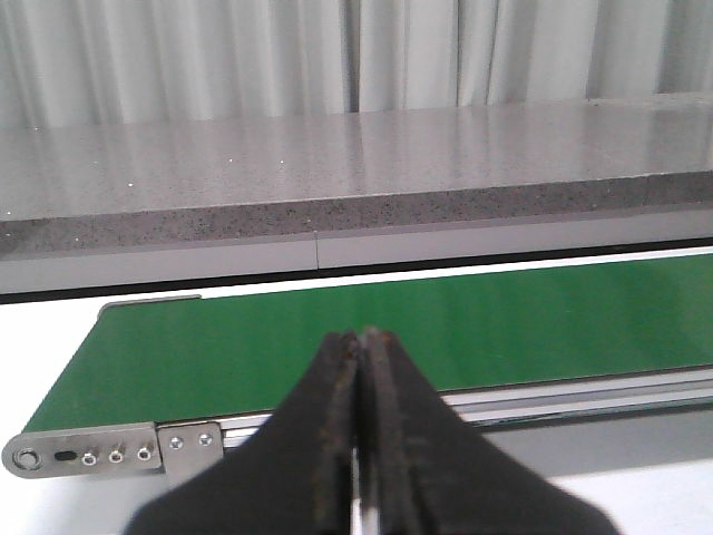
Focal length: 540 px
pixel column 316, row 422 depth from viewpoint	80 millimeters
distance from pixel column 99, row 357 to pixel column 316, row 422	339 millimeters
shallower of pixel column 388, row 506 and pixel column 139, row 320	pixel column 388, row 506
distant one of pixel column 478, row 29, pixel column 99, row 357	pixel column 478, row 29
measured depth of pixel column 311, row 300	432 millimeters
